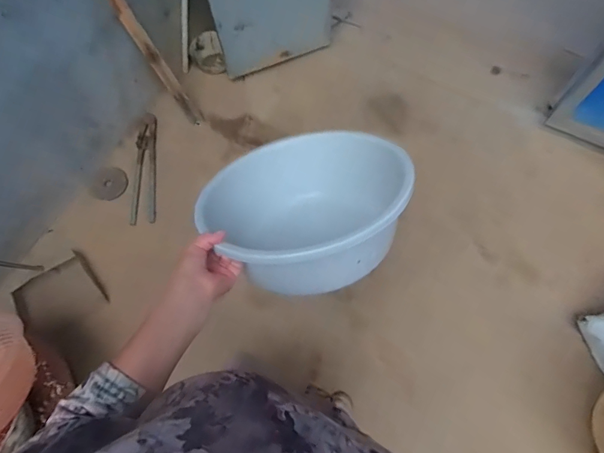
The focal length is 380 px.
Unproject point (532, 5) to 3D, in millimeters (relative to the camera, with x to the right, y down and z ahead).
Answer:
(1131, -1082, 1879)

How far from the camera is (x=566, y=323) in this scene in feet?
4.506

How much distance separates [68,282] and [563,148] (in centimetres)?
208.6

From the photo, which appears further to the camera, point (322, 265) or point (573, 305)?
point (573, 305)

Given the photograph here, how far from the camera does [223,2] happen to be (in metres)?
1.389

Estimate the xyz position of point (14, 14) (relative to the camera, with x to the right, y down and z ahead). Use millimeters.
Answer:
(-815, -601, 1088)

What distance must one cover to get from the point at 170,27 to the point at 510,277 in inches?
66.82

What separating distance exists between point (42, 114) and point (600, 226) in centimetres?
212.3

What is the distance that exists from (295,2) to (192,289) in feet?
4.614

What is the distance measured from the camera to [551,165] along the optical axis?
166.3cm

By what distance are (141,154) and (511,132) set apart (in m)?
1.634

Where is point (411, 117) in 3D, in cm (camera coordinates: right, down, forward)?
(54.4, -54.1, 189.7)

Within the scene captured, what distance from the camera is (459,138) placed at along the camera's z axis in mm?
1845

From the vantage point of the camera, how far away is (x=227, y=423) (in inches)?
10.74

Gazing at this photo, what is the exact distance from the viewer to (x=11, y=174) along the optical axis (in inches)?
51.22

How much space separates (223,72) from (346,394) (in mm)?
1448

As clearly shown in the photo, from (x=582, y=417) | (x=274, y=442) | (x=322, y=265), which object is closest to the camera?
(x=274, y=442)

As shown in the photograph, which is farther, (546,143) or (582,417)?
(546,143)

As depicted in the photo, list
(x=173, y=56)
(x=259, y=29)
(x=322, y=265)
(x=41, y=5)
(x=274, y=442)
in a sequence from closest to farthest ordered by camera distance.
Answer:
(x=274, y=442) < (x=322, y=265) < (x=41, y=5) < (x=259, y=29) < (x=173, y=56)

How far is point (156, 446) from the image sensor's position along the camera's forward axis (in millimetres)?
236

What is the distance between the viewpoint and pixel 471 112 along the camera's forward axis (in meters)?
1.800

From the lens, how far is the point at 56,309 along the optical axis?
1.466 meters

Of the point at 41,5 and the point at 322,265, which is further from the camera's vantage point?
the point at 41,5
